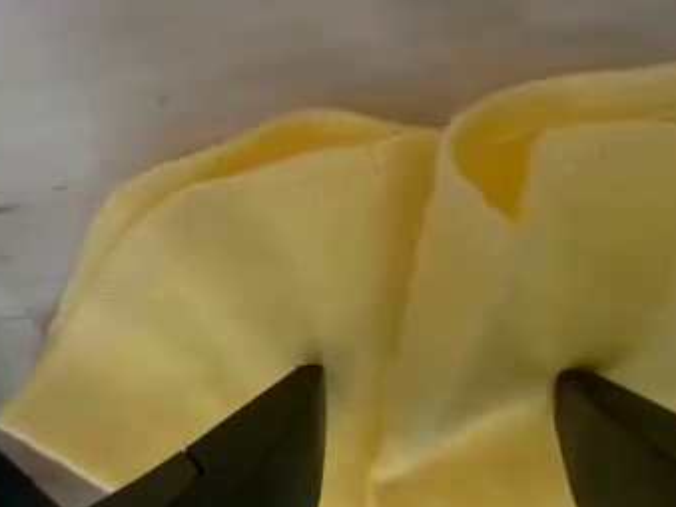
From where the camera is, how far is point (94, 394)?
0.375ft

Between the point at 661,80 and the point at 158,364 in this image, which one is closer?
the point at 661,80

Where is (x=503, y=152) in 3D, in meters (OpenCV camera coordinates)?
(0.021, -0.013, 0.082)

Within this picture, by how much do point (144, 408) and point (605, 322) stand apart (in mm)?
79

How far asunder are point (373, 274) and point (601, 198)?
0.03m

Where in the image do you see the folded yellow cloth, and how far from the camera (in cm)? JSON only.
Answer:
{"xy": [549, 300], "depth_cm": 9.4}

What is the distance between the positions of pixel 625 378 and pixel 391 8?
0.07 m

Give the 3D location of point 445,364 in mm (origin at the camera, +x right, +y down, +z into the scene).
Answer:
(17, 17, 100)

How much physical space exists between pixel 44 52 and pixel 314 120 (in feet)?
0.10

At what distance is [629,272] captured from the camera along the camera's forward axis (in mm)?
91

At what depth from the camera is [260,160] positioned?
85 mm

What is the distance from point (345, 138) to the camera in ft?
0.27

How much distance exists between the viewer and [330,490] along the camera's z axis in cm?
12.1

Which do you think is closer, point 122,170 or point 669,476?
point 669,476

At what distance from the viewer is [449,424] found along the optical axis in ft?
0.35

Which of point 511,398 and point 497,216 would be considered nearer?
point 497,216

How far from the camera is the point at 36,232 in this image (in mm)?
97

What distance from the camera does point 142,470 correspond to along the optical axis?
4.79 inches
